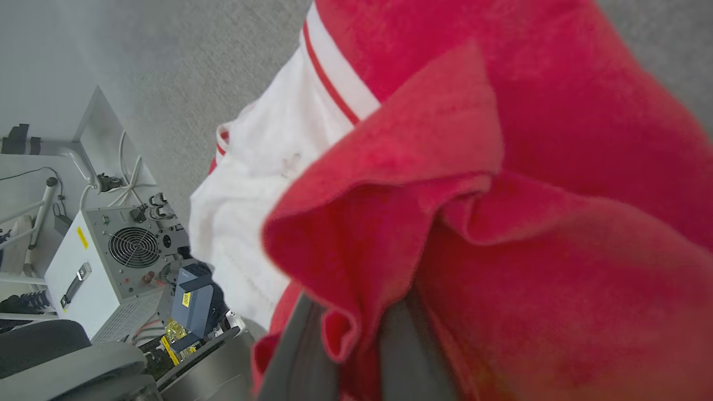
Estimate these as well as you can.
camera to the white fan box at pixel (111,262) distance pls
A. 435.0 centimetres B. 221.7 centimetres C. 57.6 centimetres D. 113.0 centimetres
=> C
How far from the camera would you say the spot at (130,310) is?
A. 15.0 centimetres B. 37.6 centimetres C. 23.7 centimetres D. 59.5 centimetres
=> D
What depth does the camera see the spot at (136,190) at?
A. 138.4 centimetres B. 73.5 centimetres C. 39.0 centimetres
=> B
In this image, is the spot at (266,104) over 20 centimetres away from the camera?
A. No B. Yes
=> A
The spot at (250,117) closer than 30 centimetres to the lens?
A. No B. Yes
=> B
